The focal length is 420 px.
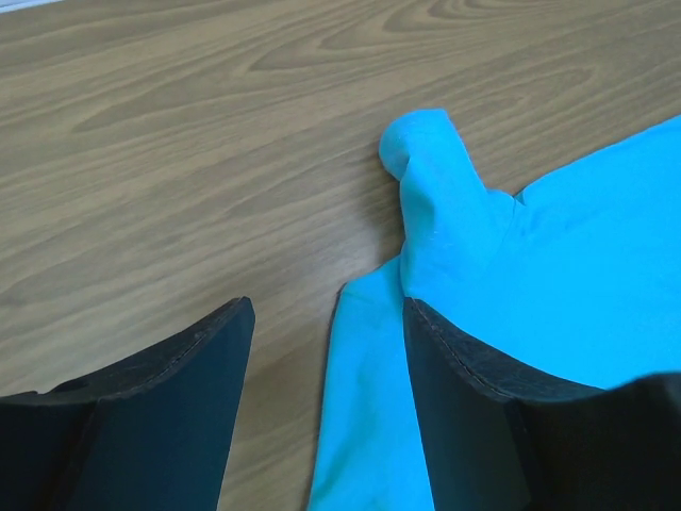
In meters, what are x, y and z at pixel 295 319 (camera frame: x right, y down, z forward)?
(-0.026, 0.031, 0.222)

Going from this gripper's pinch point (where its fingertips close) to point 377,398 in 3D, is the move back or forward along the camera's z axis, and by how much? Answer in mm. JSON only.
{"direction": "forward", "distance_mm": 69}

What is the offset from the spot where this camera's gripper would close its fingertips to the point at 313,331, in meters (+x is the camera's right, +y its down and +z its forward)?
(-0.010, 0.021, 0.074)

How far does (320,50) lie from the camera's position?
249 millimetres

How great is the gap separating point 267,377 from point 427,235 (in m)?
0.109

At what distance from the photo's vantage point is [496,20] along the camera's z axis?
0.928 ft

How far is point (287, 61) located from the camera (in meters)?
0.243

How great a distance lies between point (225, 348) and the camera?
0.116m

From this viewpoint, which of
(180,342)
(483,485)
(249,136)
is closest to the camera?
(483,485)

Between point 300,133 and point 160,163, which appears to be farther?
point 300,133

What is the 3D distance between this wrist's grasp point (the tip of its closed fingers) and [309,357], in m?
0.080

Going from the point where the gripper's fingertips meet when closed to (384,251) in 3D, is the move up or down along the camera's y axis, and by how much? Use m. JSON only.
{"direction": "up", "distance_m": 0.022}

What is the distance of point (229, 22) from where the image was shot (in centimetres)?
23.9

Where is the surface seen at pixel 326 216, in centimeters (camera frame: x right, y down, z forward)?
(-1.0, -2.5, 23.5)

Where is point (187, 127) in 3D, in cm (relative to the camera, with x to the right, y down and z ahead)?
(-8.4, -7.3, 22.4)

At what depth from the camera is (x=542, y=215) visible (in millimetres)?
262

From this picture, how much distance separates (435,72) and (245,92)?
0.398ft

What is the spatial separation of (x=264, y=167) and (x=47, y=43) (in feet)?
0.417

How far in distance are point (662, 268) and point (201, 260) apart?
0.299 m

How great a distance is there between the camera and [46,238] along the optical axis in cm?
20.1

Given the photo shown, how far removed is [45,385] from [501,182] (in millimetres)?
273

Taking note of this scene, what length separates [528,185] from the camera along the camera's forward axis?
267 mm

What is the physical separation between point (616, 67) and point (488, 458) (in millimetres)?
342

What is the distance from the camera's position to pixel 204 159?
0.224 m

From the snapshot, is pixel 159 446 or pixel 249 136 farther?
pixel 249 136

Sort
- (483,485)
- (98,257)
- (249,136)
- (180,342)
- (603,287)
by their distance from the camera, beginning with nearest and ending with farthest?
1. (483,485)
2. (180,342)
3. (98,257)
4. (249,136)
5. (603,287)

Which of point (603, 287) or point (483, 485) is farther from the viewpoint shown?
point (603, 287)
